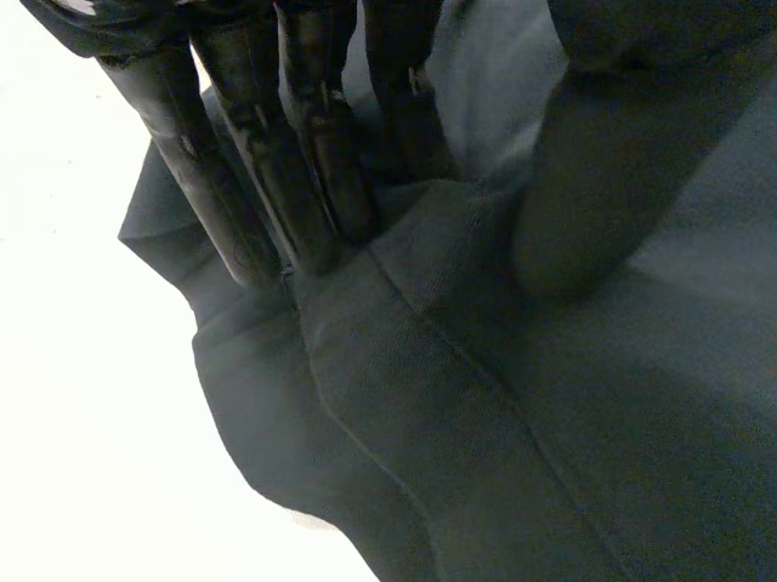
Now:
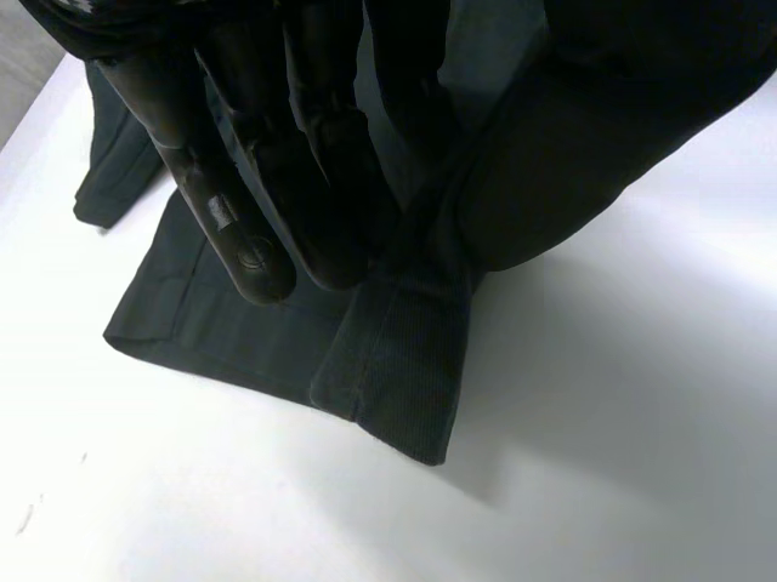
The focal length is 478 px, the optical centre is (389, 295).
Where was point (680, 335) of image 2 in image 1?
out of view
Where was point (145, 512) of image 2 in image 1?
out of view
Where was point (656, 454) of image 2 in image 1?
out of view
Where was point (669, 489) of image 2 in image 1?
out of view
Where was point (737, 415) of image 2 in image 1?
out of view
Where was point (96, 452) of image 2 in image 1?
out of view
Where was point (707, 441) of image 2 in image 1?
out of view
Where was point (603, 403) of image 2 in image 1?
out of view
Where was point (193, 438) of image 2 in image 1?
out of view
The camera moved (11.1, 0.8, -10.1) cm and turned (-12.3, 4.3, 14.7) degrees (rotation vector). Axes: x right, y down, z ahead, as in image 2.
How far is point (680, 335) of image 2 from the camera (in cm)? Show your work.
Same point in image 1: out of view, so can't triangulate
Depth by eye ≈ 13.9 cm
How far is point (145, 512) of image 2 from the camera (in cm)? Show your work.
Same point in image 1: out of view, so can't triangulate
Depth by eye ≈ 21.4 cm
